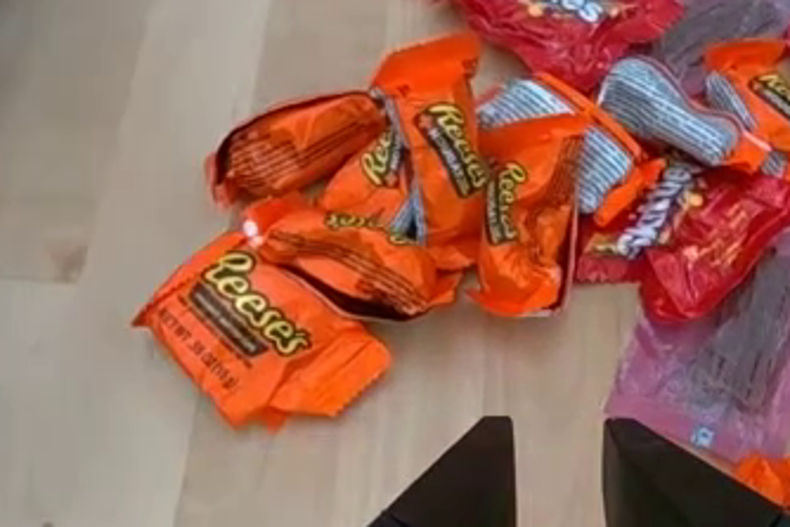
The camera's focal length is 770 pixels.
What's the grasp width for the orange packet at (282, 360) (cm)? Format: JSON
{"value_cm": 4.5}
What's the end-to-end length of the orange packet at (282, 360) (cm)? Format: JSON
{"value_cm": 7.0}
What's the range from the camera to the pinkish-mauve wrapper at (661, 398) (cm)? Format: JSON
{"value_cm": 26.2}
